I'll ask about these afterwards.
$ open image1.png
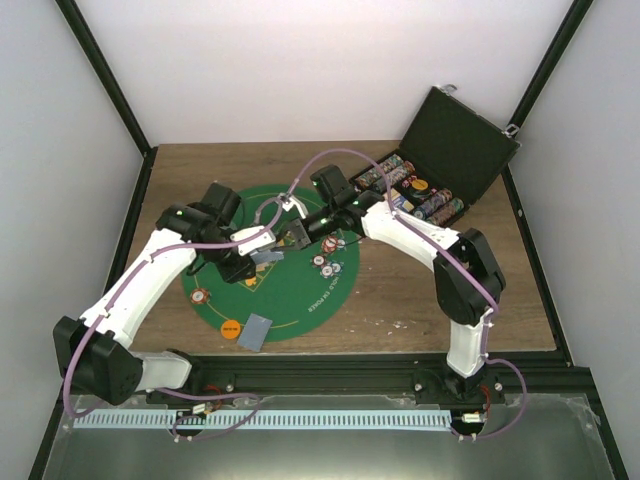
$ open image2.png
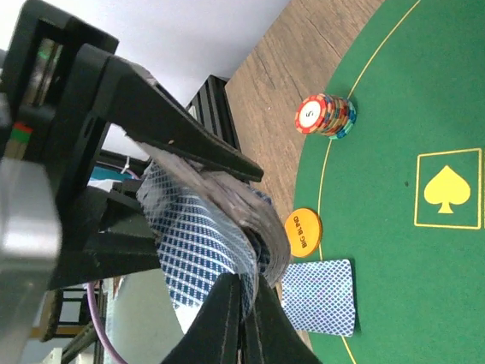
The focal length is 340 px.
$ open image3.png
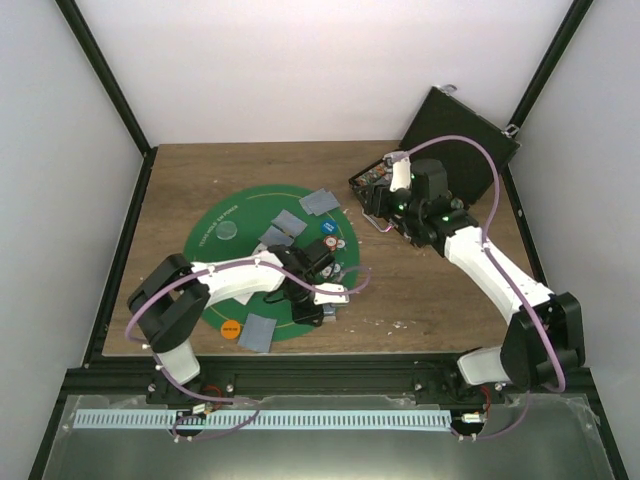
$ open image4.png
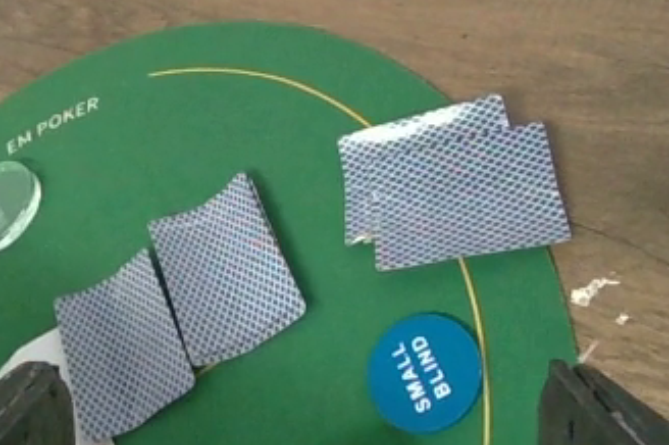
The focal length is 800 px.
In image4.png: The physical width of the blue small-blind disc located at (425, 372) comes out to 4.7 centimeters.
